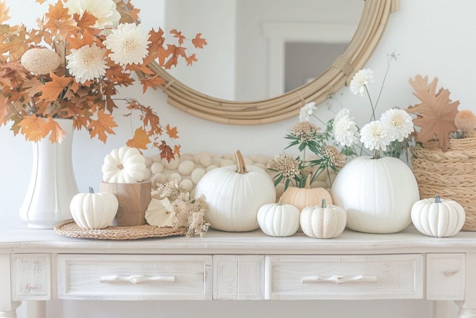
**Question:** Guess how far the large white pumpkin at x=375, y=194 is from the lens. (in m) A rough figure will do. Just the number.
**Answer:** 1.5

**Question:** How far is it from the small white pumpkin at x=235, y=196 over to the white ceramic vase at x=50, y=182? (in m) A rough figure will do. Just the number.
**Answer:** 0.4

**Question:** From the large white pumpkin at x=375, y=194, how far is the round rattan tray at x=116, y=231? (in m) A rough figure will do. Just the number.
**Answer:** 0.6

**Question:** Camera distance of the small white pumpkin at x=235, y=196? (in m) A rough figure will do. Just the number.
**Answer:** 1.5

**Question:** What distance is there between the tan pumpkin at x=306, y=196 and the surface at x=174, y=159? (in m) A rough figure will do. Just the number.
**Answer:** 0.4

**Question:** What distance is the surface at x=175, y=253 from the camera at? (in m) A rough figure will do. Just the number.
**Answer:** 1.5

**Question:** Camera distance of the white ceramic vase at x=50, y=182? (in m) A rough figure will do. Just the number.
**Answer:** 1.6

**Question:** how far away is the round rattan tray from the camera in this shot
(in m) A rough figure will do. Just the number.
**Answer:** 1.5

